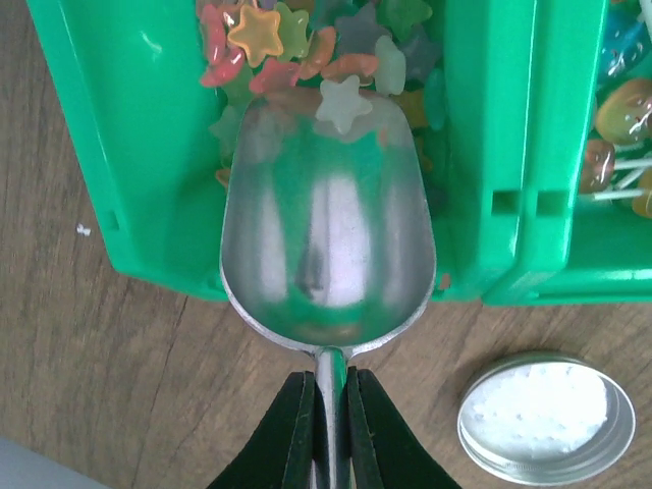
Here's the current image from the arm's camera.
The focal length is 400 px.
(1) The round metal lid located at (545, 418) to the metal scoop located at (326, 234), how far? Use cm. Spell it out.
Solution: Eighteen centimetres
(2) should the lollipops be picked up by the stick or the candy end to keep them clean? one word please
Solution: stick
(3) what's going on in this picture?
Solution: a gripper is holding a metal scoop over a green bin of star-shaped candies, with lollipops in another bin and a round metal lid on the wooden surface.
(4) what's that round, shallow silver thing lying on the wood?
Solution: it looks like a round metal lid.
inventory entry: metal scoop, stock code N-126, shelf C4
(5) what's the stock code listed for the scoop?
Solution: it's N-126
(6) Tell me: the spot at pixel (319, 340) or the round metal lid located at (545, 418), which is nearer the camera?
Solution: The spot at pixel (319, 340)
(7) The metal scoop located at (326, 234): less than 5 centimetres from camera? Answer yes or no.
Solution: No
